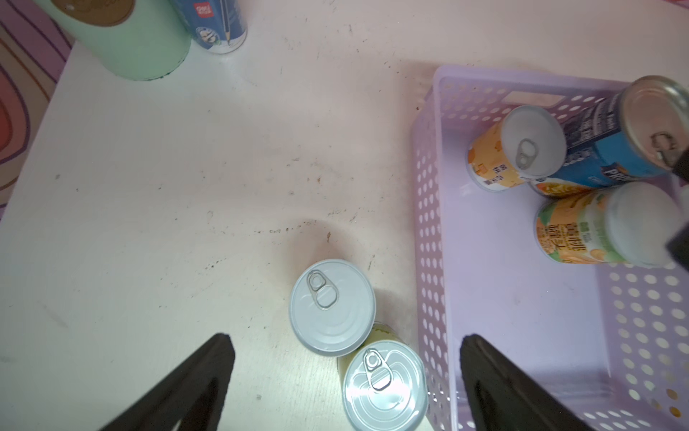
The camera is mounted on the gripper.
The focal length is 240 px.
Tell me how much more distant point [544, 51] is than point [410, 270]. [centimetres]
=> 7.6cm
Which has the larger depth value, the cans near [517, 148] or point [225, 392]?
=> the cans near [517, 148]
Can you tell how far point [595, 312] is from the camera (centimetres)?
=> 29.4cm
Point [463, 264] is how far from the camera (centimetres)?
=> 28.6cm
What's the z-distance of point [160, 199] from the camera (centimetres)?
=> 26.1cm
